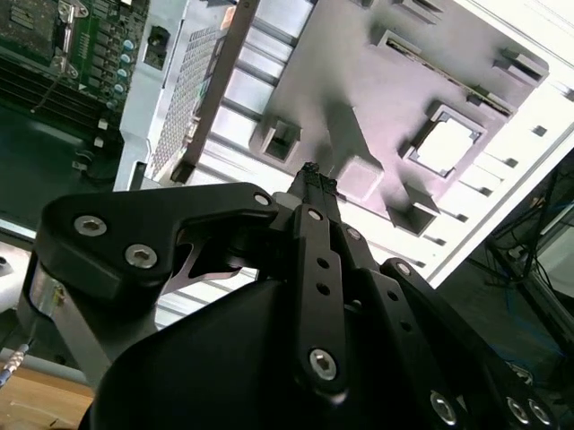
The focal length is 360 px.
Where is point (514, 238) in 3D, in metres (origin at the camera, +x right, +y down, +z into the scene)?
(0.861, 0.096, 1.326)

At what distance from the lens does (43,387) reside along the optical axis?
82.8 cm

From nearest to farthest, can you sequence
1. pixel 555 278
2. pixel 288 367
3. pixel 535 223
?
pixel 288 367, pixel 535 223, pixel 555 278

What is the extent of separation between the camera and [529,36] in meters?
0.31

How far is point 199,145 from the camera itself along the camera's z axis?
36.3cm

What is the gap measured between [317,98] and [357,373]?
311 mm

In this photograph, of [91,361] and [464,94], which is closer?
[91,361]

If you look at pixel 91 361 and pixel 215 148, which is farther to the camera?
pixel 215 148

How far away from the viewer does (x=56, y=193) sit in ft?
0.92

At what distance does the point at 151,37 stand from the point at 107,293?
0.15 meters

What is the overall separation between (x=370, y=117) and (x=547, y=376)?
2225 millimetres

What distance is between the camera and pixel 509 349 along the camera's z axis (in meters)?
1.77

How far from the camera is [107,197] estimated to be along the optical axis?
0.272 feet

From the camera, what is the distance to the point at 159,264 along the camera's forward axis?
7.3 cm

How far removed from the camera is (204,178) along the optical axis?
1.327 feet

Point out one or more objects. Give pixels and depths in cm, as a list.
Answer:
- cpu (446, 143): 34.9 cm

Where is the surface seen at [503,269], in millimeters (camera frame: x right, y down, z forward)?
(733, 188, 1185)

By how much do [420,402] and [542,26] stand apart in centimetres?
37.6
